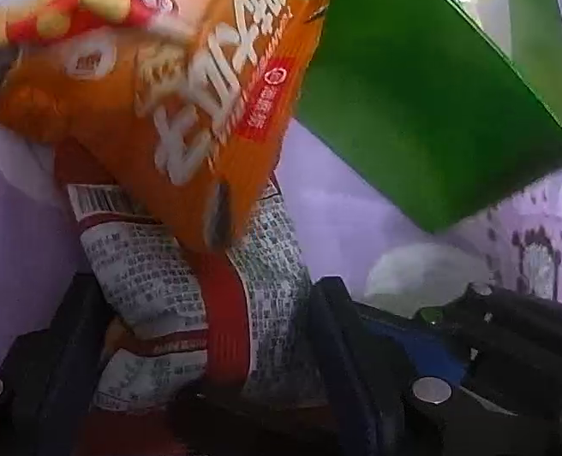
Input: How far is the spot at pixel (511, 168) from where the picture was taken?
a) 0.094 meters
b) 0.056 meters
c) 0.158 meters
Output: c
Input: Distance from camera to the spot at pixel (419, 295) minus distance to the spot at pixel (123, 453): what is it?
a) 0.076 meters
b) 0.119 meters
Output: a
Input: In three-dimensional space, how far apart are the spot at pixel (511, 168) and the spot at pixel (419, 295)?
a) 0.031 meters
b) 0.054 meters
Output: b
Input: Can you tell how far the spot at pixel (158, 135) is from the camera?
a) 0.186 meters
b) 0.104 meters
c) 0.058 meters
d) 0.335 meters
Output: b
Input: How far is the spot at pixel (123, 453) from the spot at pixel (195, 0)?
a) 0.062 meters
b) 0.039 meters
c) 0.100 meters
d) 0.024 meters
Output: c
